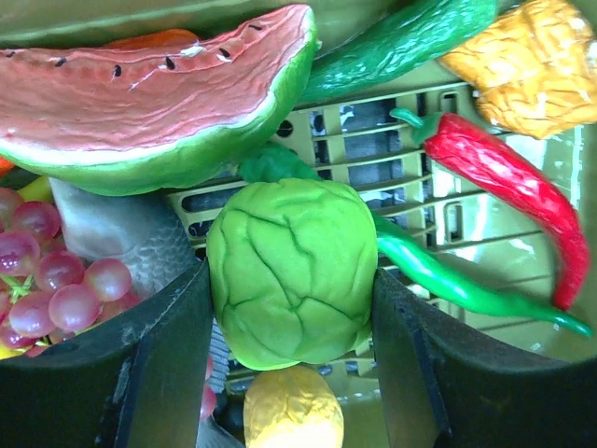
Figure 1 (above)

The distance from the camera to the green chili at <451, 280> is 22.4 centimeters.
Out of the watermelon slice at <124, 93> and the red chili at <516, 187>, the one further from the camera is the red chili.
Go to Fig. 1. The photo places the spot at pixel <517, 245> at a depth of 25.0 centimeters.
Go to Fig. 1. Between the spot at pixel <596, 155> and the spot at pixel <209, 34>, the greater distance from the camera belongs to the spot at pixel <596, 155>.
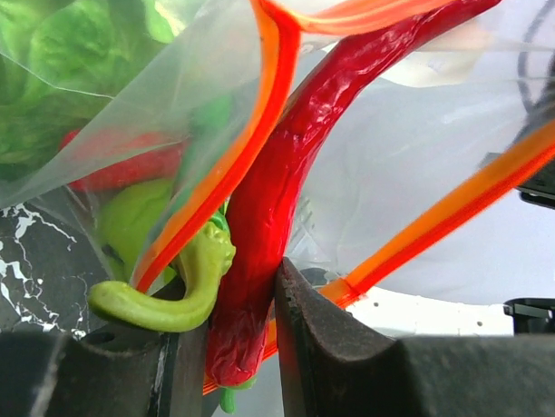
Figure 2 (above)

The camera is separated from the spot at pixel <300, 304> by 9.4 centimeters.
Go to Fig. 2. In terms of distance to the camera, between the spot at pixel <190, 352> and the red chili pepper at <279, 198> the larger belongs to the red chili pepper at <279, 198>.
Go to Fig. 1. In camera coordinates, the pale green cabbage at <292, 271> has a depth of 11.9 centimeters.
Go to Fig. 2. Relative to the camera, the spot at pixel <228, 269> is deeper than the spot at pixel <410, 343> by 8.8 centimeters.
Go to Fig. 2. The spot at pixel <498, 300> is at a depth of 75.2 centimeters.
